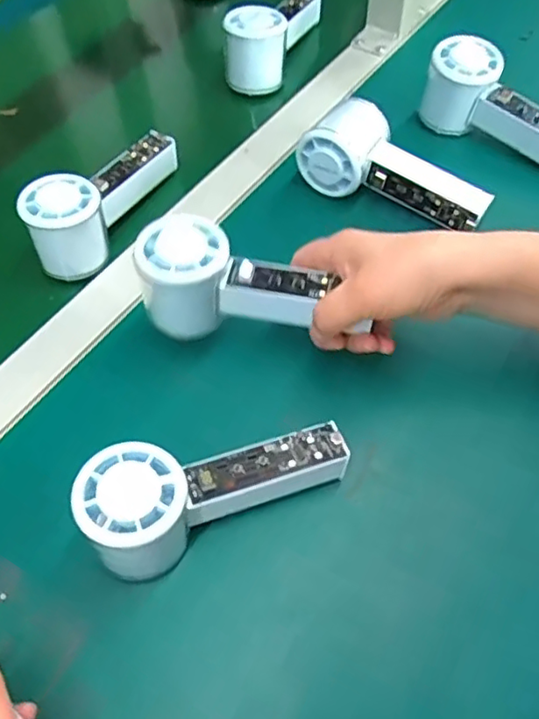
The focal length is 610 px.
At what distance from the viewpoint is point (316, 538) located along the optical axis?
351mm

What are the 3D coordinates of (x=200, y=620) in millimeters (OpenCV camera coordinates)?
(-38, 141, 330)

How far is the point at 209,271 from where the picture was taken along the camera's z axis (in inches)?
14.46

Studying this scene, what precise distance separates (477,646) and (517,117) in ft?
1.312

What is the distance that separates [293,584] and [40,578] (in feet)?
0.476

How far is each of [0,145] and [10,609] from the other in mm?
854

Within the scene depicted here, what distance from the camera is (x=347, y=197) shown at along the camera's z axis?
498 mm

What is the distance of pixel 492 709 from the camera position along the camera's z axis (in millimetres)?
310

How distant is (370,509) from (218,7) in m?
0.574

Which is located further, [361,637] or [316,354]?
[316,354]

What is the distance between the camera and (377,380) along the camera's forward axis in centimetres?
41.3

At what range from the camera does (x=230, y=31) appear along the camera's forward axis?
0.541 metres

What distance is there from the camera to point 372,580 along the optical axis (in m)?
0.342

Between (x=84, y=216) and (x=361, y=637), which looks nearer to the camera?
(x=361, y=637)

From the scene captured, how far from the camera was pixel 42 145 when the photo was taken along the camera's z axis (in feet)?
3.264

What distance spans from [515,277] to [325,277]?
0.358ft

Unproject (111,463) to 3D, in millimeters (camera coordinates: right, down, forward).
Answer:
(-84, 55, 322)

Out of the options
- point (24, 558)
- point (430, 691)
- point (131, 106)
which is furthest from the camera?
point (131, 106)

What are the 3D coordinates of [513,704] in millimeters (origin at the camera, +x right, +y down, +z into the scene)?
(124, 175, 311)

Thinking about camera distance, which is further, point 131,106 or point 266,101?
point 131,106

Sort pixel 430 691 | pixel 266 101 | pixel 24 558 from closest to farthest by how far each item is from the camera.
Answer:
pixel 430 691, pixel 24 558, pixel 266 101

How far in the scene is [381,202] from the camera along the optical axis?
492mm

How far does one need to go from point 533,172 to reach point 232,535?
0.395m
